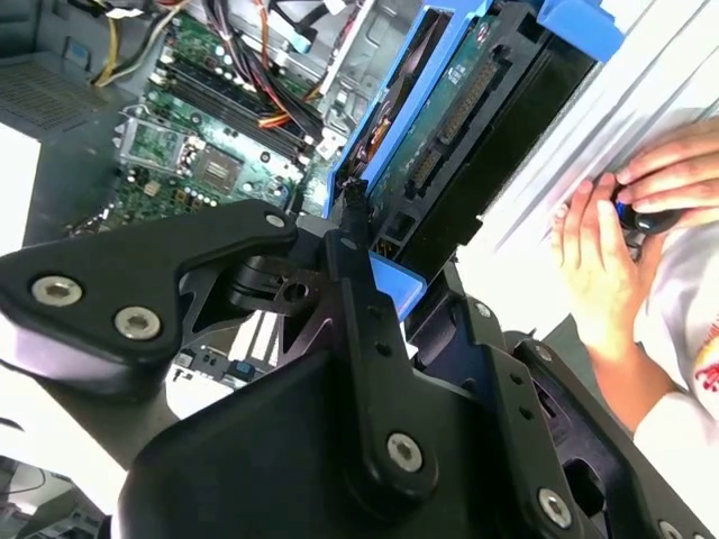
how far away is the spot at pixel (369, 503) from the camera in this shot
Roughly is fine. Roughly 60 mm
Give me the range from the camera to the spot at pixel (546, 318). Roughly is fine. Roughly 560 mm
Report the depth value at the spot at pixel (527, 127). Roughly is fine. Roughly 107 mm
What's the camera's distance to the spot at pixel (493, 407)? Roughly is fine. Roughly 83 mm
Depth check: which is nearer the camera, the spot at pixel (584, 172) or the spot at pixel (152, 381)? The spot at pixel (152, 381)
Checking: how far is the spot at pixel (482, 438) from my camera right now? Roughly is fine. Roughly 81 mm
